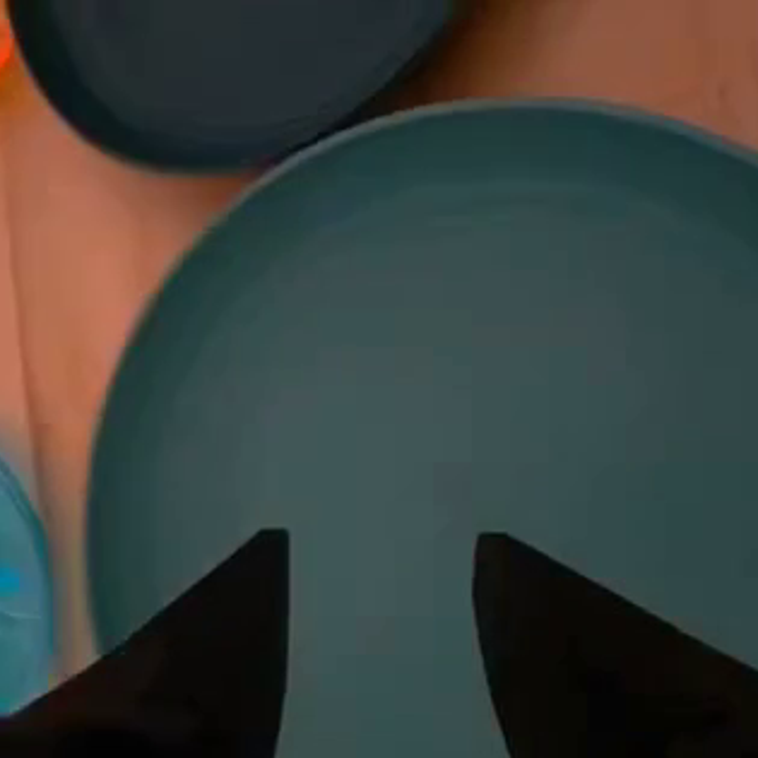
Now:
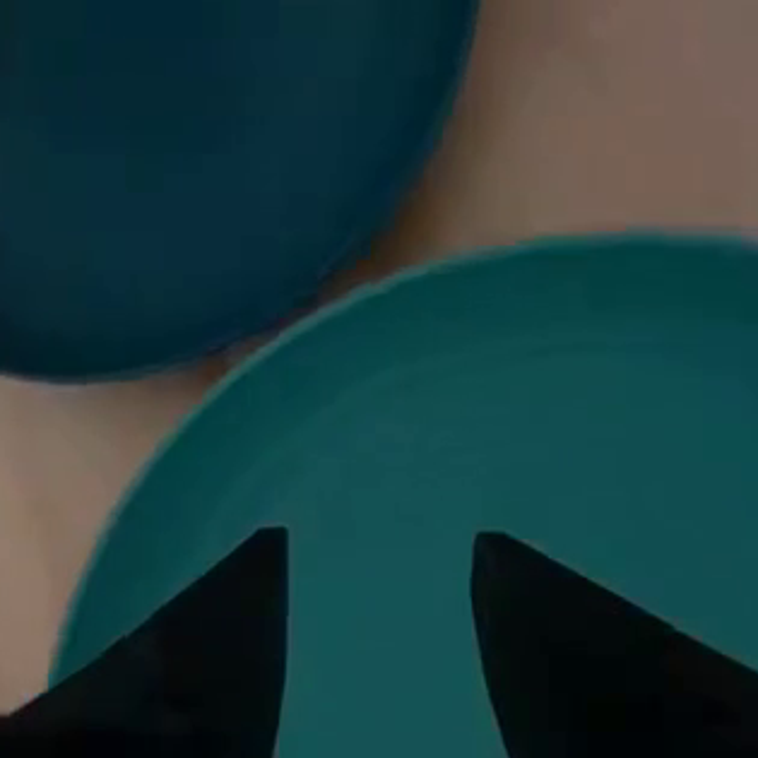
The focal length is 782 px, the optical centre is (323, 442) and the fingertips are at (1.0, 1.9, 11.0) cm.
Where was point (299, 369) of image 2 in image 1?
[309, 187]
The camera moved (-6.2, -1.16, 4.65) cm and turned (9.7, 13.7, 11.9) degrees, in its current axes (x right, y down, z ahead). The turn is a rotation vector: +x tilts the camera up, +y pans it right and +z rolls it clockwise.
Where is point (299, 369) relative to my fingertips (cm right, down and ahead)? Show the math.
In image 1: (309, 187)
Lens distortion: small
Corrected for the turn = (309, 187) rotated by (-9.7, -13.7, -11.9) degrees = (83, 347)
Shift in x = 83 − 299 = -216 px
Pixels from centre = 83 − 323 = -240 px
Depth = (focal length × move right − pixels from centre × move ahead) / shift = (782 × (-6.2) − (-240) × 4.65) / (-216) = (-4848.4 − (-1116)) / (-216) = -3732.4 / (-216) = 17.3 cm
Right of the camera = (x − centre x) × depth / focal length = (299 − 323) × 17.3 / 782 = -0.5 cm
Down from the camera = (y − centre y) × depth / focal length = (369 − 442) × 17.3 / 782 = -1.6 cm
Offset = (right, down, depth) − fingertips = (-0.5, -1.6, 17.3) − (1.0, 1.9, 11.0) = (-1.5, -3.5, 6.3) cm
Is that point where the fingertips would close? no
